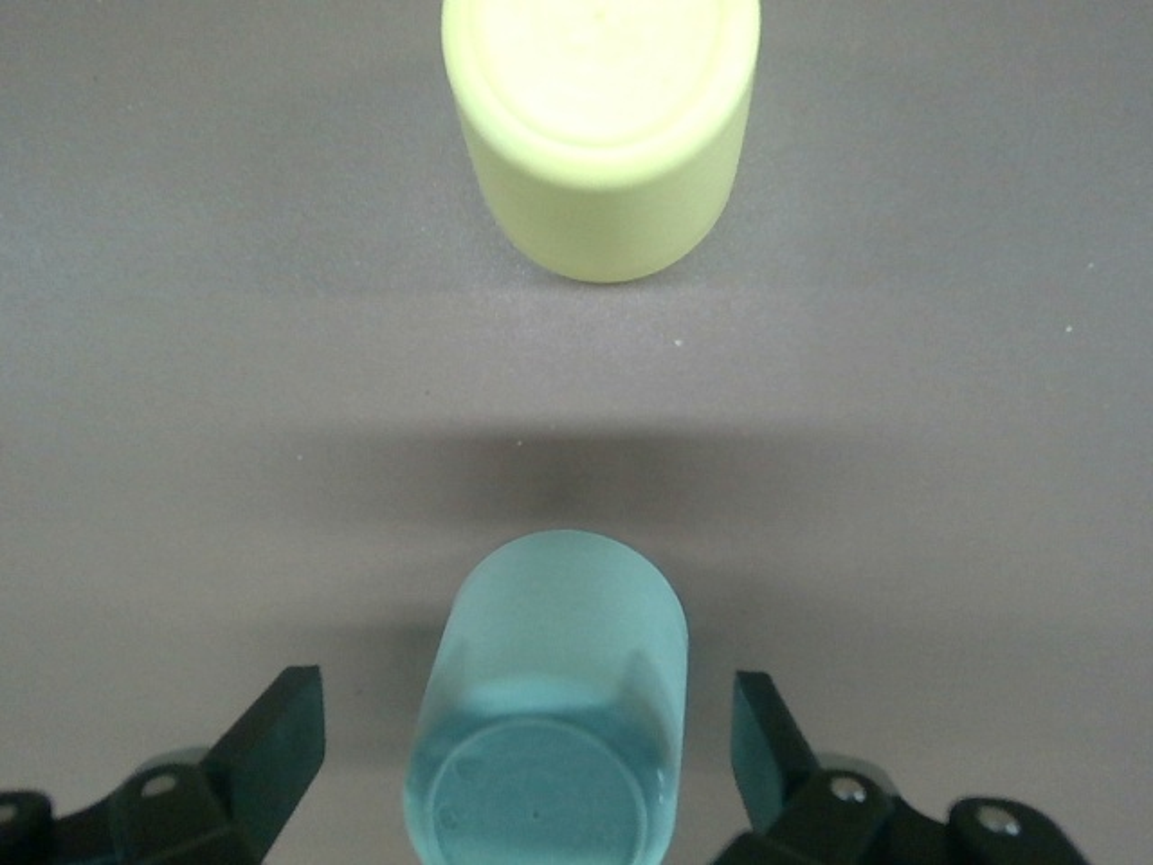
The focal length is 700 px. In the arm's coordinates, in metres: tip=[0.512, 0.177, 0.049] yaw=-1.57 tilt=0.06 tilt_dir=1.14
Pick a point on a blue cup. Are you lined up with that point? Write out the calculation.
Blue cup: at (550, 725)
Going straight down, the gripper lands at: (535, 689)
Gap right in the picture ≈ 0.006 m
Gap up in the picture ≈ 0.007 m (as if seen from straight overhead; perspective puts the point's pixel below the landing spot)
Picture right, in the arm's axes = (cos(yaw), sin(yaw)) = (cos(-1.57), sin(-1.57)) = (0.001, -1.000)
Picture up, in the arm's axes = (-sin(yaw), cos(yaw)) = (1.000, 0.001)
Move = gap right * picture right + gap up * picture up = 0.006 * (0.001, -1.000) + 0.007 * (1.000, 0.001) = (0.007, -0.006) m
New position = tip + move = (0.512, 0.177) + (0.007, -0.006) = (0.519, 0.171) m
Distance to move = sqrt(0.007^2 + (-0.006)^2) = 0.009 m
Lined up (within 0.02 m)? 0.009 < 0.02, so yes
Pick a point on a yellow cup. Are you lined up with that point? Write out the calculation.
Yellow cup: at (602, 109)
Going straight down, the gripper lands at: (535, 689)
Gap right in the picture ≈ 0.018 m
Gap up in the picture ≈ 0.120 m
Picture right, in the arm's axes = (cos(yaw), sin(yaw)) = (cos(-1.57), sin(-1.57)) = (0.001, -1.000)
Picture up, in the arm's axes = (-sin(yaw), cos(yaw)) = (1.000, 0.001)
Move = gap right * picture right + gap up * picture up = 0.018 * (0.001, -1.000) + 0.120 * (1.000, 0.001) = (0.120, -0.018) m
New position = tip + move = (0.512, 0.177) + (0.120, -0.018) = (0.632, 0.159) m
Distance to move = sqrt(0.120^2 + (-0.018)^2) = 0.121 m
Lined up (within 0.02 m)? 0.121 >= 0.02, so no
